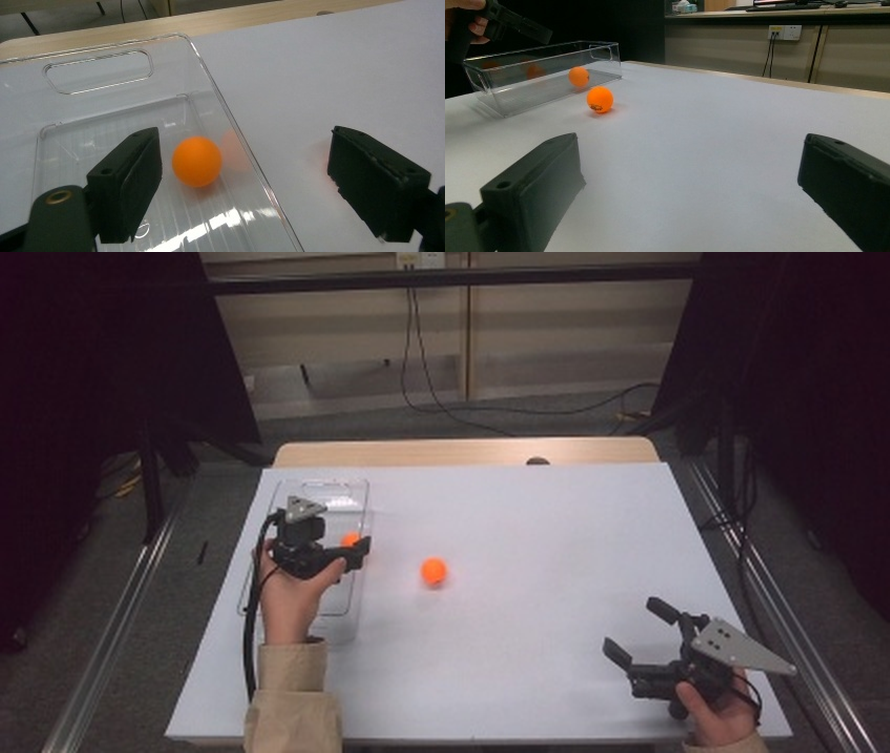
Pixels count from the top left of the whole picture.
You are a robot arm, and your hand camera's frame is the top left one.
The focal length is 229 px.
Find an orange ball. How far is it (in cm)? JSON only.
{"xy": [196, 161], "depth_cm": 17.2}
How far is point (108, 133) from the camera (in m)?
0.228
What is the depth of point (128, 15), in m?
1.536
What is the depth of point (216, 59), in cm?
30.5
